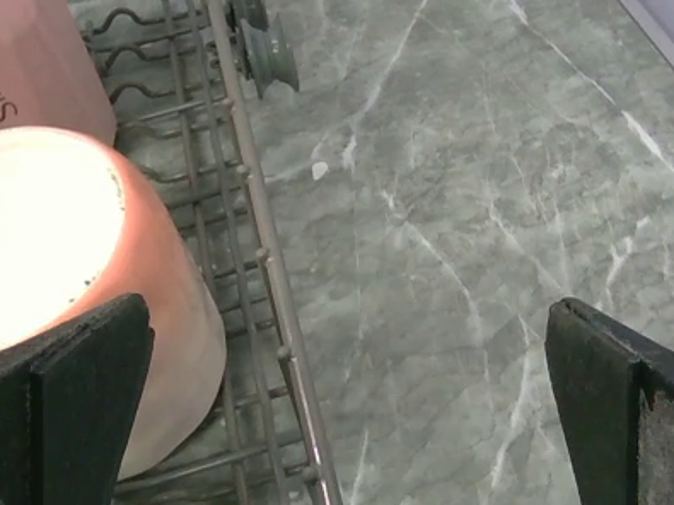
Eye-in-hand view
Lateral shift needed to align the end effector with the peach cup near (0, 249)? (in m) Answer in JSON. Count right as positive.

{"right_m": -0.092}

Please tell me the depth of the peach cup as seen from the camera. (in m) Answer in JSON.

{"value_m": 0.170}

